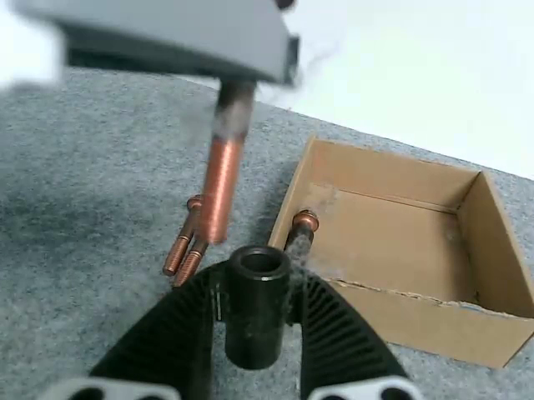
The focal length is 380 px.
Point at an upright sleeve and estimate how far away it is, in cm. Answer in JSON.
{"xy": [257, 308], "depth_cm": 10.8}
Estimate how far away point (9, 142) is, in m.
0.367
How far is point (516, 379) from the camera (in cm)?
22.6
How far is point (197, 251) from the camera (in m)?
0.267
